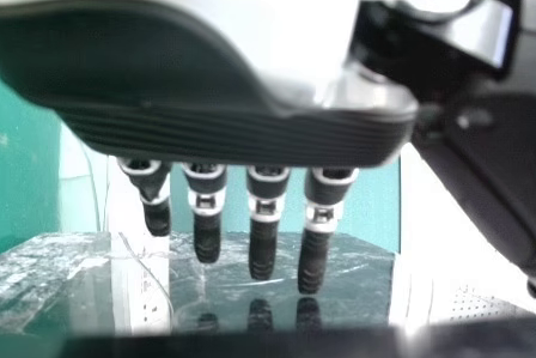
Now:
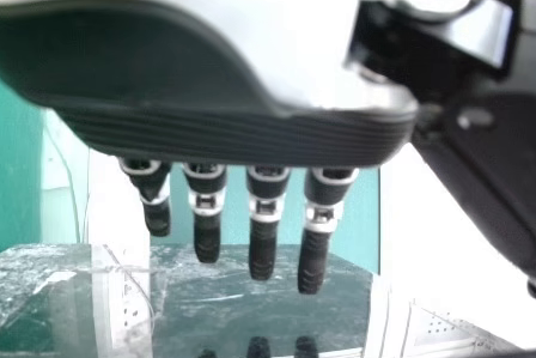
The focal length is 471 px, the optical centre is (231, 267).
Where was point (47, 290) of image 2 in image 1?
[81, 275]
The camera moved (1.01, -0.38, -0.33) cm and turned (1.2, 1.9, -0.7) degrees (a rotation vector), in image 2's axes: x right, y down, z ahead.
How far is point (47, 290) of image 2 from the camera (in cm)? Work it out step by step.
In image 1: (81, 275)
Lens distortion: too large to triangulate
Depth ~ 22.2 cm
